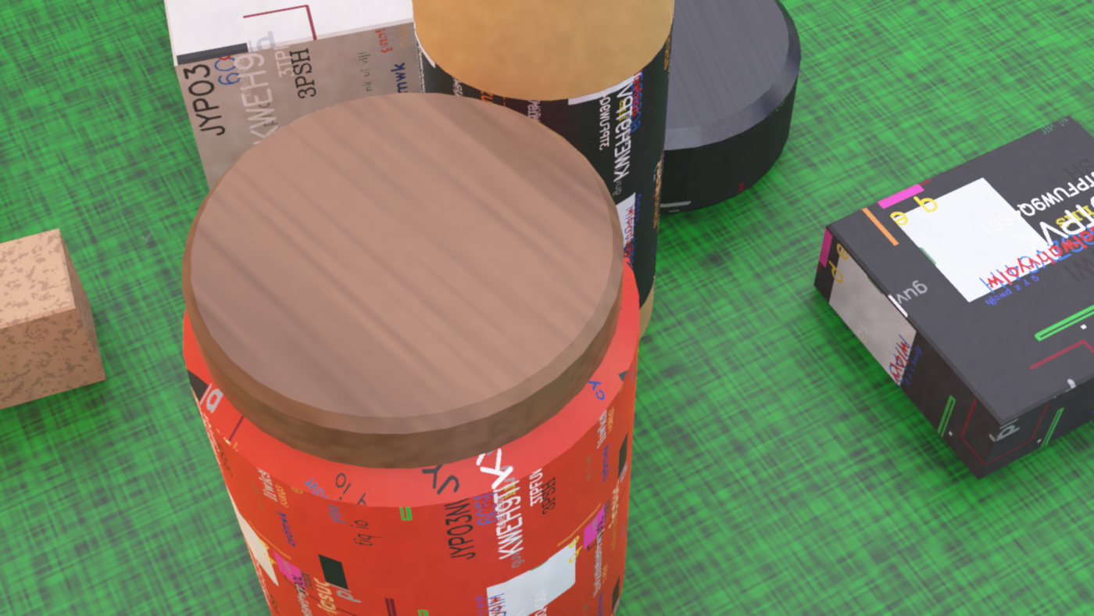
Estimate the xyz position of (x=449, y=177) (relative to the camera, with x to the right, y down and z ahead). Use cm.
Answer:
(-1.8, -2.4, 28.1)

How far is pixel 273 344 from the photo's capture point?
0.26 m

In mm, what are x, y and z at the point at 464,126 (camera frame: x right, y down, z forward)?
(-16, -35, 289)

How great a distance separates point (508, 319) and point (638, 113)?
3.68 inches

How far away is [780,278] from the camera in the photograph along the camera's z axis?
0.43 m

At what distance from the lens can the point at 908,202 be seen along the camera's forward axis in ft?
1.33

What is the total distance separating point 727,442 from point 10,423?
190mm

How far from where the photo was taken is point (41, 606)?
0.37m

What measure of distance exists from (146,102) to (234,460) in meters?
0.23

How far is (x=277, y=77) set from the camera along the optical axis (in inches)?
15.69

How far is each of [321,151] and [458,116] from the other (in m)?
0.03

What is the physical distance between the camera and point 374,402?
250 mm

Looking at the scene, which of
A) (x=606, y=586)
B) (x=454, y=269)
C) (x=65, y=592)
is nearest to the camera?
(x=454, y=269)

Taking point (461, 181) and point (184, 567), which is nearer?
point (461, 181)

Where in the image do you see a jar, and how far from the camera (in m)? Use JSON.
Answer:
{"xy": [418, 362], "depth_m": 0.255}

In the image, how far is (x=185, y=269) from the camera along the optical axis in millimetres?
270

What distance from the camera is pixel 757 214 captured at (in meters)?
0.44

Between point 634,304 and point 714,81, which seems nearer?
point 634,304
